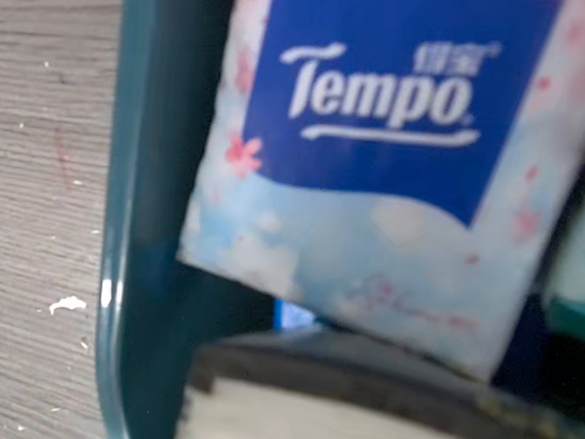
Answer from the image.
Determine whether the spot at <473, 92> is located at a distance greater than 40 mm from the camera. yes
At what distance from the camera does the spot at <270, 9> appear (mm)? about 80 mm
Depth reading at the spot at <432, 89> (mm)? about 79 mm
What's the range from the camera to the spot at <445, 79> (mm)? about 78 mm
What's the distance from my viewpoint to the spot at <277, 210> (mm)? about 88 mm
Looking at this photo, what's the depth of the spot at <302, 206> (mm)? about 87 mm
